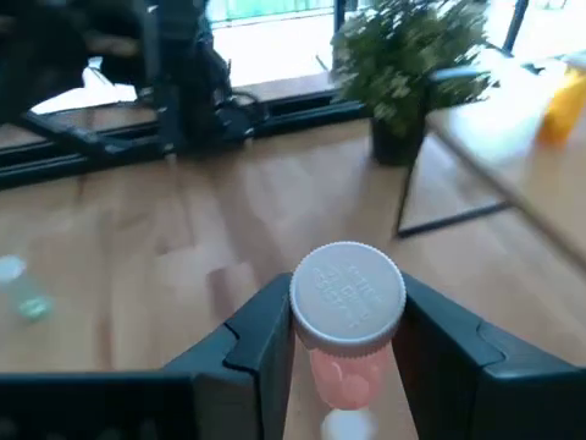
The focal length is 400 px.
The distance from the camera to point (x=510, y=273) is 39 cm.
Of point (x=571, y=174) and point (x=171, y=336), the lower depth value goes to point (x=571, y=174).
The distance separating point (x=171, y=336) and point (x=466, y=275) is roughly 29 cm.
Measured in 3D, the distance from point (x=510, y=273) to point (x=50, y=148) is 58 cm.
